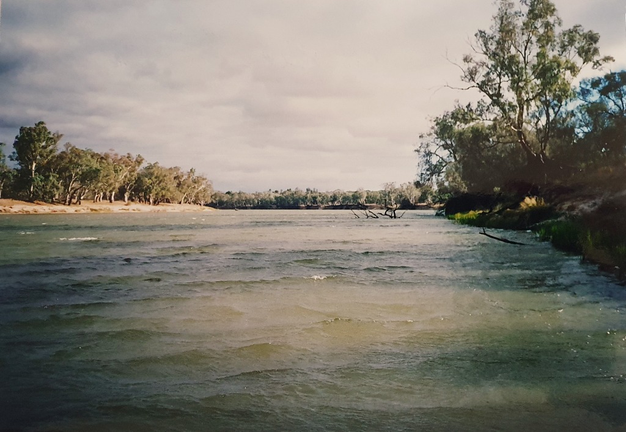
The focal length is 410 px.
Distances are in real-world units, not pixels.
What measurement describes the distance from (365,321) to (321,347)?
182 centimetres

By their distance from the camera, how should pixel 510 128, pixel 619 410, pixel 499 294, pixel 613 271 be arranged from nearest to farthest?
pixel 619 410 → pixel 499 294 → pixel 613 271 → pixel 510 128

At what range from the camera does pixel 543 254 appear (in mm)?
18750

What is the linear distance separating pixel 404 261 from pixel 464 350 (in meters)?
11.6

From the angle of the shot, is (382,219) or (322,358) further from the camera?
(382,219)

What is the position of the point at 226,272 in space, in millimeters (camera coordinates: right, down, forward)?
(-3194, 2099, 15250)

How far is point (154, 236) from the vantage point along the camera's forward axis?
34.1 metres

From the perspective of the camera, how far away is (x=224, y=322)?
824 centimetres

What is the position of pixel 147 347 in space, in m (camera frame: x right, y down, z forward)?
(-2.70, 2.15, 6.73)

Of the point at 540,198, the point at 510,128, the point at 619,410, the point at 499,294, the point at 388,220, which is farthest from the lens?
the point at 388,220

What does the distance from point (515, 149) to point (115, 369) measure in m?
47.5

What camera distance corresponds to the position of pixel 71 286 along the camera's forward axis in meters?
12.2

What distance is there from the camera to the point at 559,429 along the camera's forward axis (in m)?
4.04

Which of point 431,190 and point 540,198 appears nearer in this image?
point 540,198

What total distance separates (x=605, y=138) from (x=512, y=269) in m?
28.5

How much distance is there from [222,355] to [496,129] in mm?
43251

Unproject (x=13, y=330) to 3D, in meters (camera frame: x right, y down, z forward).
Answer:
(-5.53, 2.12, 7.62)

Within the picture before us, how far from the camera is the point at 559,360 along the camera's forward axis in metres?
5.98

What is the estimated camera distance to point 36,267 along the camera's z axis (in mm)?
15844

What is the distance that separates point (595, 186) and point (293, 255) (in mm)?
23455

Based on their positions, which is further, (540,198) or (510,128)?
(510,128)

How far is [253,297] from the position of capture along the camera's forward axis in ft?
35.2

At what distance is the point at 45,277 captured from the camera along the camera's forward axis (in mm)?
13797
